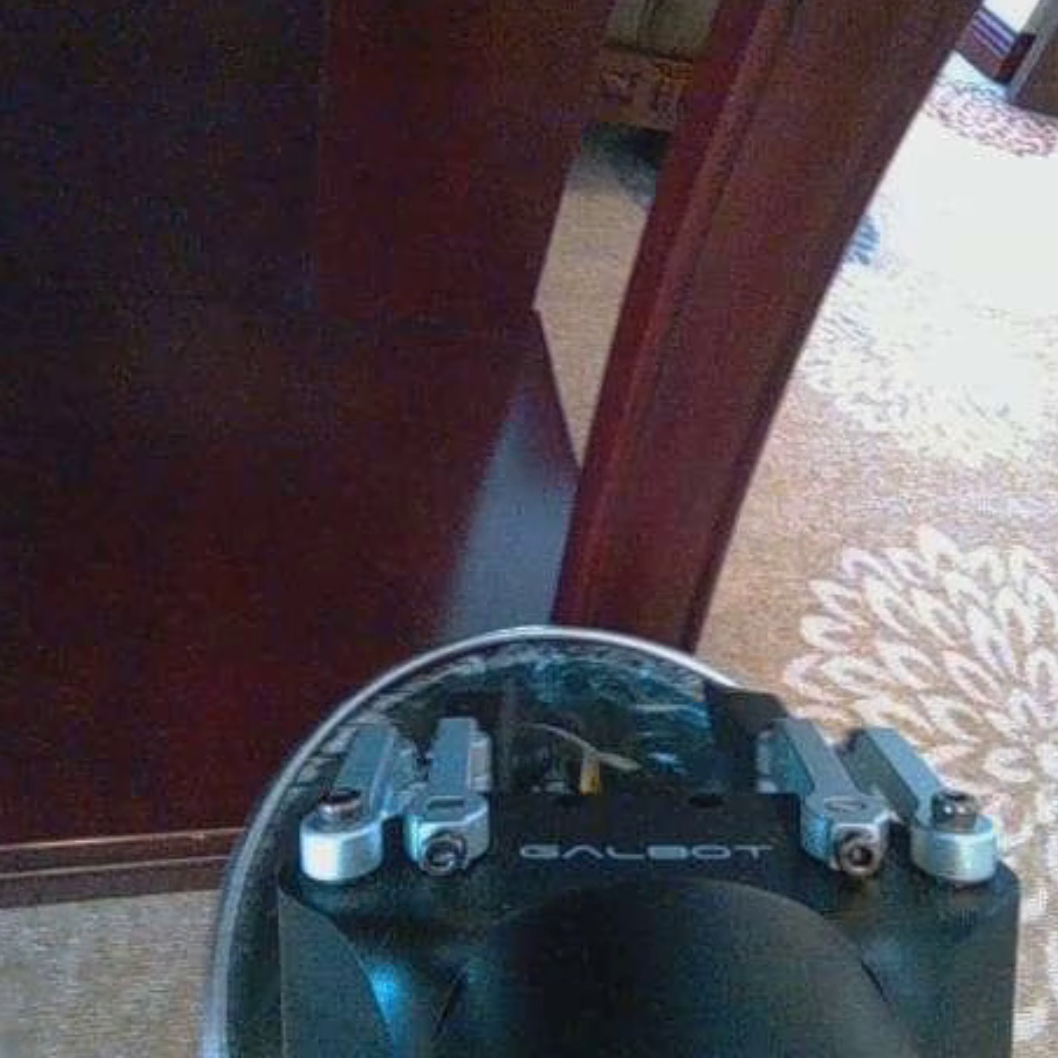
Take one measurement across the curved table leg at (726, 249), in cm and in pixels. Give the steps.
Actual size ≈ 7.0 cm
Edges: (651, 216), (826, 295)
Size in pixels = √((826 − 651)² + (295 − 216)²) = 192 px
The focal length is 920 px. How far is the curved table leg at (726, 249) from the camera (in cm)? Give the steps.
Depth = focal length × actual size / size in pixels = 920 × 7.0 / 192 = 33.5 cm
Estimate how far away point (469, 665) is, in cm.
32.9
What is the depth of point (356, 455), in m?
0.63
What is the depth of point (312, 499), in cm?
59.9
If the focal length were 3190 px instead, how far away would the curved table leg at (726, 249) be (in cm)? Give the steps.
Depth = focal length × actual size / size in pixels = 3190 × 7.0 / 192 = 116.3 cm
